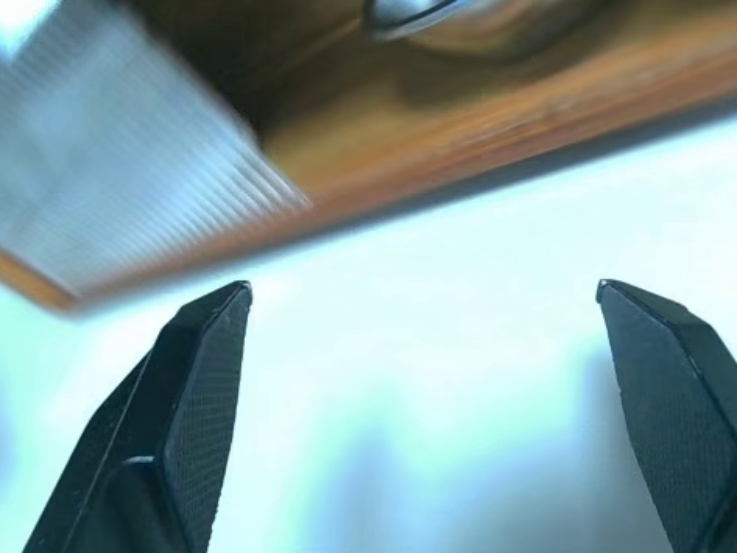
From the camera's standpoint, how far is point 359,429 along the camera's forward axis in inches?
7.49

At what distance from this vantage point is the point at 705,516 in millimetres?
74

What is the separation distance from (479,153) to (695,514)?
146 mm

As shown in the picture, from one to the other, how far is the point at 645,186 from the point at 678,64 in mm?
35

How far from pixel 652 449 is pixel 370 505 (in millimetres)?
100

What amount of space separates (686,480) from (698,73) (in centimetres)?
12.4

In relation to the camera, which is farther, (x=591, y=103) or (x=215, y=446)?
(x=591, y=103)

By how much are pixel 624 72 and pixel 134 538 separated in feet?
0.56

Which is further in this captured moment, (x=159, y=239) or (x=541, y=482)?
(x=159, y=239)

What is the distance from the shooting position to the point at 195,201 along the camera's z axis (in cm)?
26.1

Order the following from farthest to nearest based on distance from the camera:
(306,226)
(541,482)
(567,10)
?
(306,226)
(567,10)
(541,482)

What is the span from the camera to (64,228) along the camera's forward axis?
301mm

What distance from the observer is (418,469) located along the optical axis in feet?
0.55

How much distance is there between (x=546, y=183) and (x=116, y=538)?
159 mm

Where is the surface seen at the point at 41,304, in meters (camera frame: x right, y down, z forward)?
(-0.199, 0.017, 0.373)

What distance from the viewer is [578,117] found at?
181 mm

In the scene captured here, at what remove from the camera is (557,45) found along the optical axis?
0.20 m

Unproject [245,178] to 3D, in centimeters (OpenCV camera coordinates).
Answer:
(-5.0, -4.0, 24.9)

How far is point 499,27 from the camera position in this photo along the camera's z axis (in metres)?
0.19

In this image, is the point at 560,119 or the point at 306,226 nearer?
the point at 560,119

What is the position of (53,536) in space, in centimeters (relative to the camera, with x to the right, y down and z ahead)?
(-3.2, 2.7, 6.3)

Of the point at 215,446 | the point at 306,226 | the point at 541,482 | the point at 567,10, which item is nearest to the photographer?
the point at 215,446

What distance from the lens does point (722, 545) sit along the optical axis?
0.239 feet
